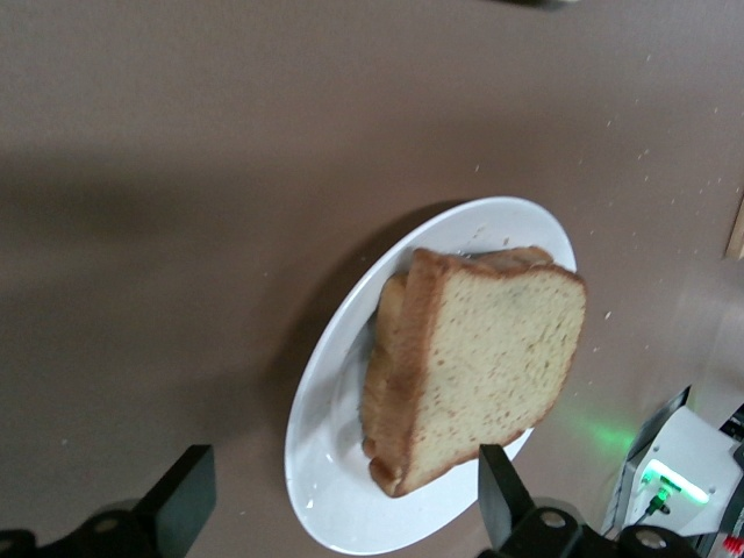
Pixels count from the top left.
**Check whether the end effector's approach axis comes within 4 centimetres of the plate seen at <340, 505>. Reply YES or NO.**
NO

**left/right distance from the fingertips to the slice seen at <477, 348>**
5.7 centimetres to the right, approximately.

